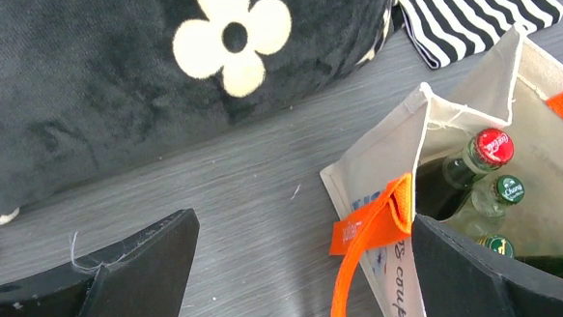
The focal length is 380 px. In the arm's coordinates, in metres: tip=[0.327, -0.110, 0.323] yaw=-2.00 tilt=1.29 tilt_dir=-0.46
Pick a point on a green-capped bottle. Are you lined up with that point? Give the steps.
Green-capped bottle: pixel (481, 216)
Where the gripper would land if lowered straight down: (274, 298)
Offset right in the picture ≈ 0.188 m
Offset up in the picture ≈ 0.066 m
Picture right, in the arm's axes = (cos(yaw), sin(yaw)) = (cos(-2.00), sin(-2.00)) = (-0.416, -0.909)
Picture up, in the arm's axes = (-sin(yaw), cos(yaw)) = (0.909, -0.416)
Move = offset right · picture right + offset up · picture up = 0.188 · (-0.416, -0.909) + 0.066 · (0.909, -0.416) = (-0.018, -0.198) m
New position = tip + move = (0.327, -0.110) + (-0.018, -0.198) = (0.309, -0.308) m
Distance to move = √((-0.018)² + (-0.198)²) = 0.199 m
Lined up (within 0.02 m)? 0.199 ≥ 0.02, so no
